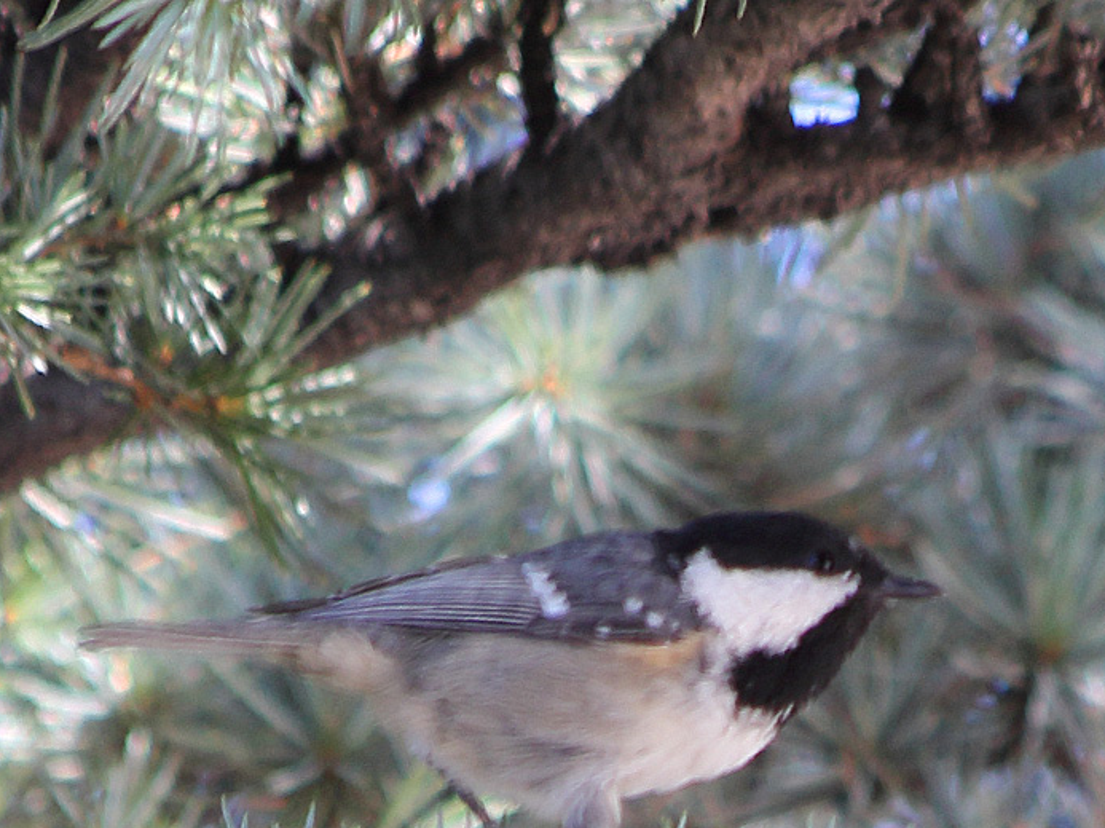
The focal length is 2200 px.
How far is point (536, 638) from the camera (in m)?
0.279
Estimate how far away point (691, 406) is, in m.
0.322
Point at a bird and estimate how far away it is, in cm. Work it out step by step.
Position in the image: (582, 656)
Edge pixels: (93, 650), (936, 591)
Size in the image = √((936 − 93)² + (650 − 591)²) = 845 px
Physical size ≈ 10.6 cm
Depth = focal length × physical size / size in the image = 2200 × 10.6 / 845 = 27.6 cm
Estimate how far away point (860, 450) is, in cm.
32.3
